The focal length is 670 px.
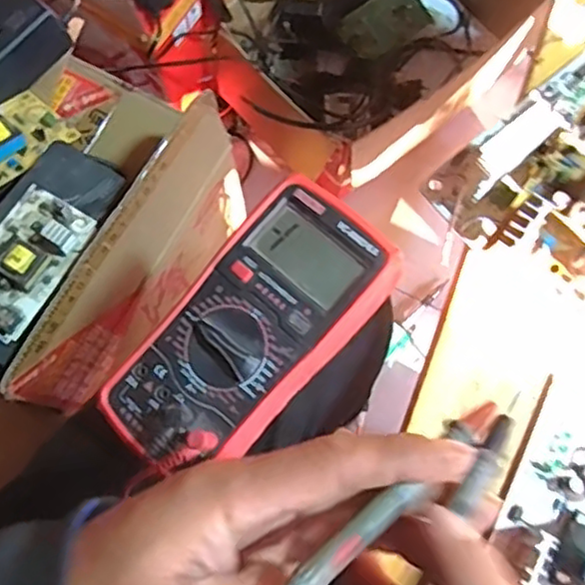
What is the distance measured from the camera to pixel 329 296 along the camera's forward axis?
38.0 cm

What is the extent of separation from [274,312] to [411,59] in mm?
695

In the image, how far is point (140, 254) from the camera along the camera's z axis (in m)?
0.616

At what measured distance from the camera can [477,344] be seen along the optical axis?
377 mm

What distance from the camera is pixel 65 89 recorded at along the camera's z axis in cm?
68.4

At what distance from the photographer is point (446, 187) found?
1.276 ft

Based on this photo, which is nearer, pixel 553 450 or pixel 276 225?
pixel 553 450

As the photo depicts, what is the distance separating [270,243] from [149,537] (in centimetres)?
20.2

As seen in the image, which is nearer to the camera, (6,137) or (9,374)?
(9,374)

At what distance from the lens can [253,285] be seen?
386mm

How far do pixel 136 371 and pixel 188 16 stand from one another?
0.541m

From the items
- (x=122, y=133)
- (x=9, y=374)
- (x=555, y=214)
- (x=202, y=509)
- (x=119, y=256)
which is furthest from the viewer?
(x=122, y=133)

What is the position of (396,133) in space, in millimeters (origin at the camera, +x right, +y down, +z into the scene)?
(125, -192, 793)

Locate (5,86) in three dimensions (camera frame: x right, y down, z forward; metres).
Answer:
(-0.288, -0.207, 0.660)

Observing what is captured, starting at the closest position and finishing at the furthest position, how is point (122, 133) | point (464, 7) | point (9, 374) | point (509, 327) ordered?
point (509, 327) → point (9, 374) → point (122, 133) → point (464, 7)

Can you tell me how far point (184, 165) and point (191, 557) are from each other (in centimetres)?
43.7

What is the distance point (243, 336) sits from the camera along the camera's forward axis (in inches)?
15.05

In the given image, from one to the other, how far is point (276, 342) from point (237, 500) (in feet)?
0.490

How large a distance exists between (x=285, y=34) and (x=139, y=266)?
0.476 m

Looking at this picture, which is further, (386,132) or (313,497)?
(386,132)

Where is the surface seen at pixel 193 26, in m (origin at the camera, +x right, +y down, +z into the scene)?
(-0.123, -0.329, 0.808)

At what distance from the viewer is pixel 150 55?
721 millimetres

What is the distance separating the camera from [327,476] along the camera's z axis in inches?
9.17
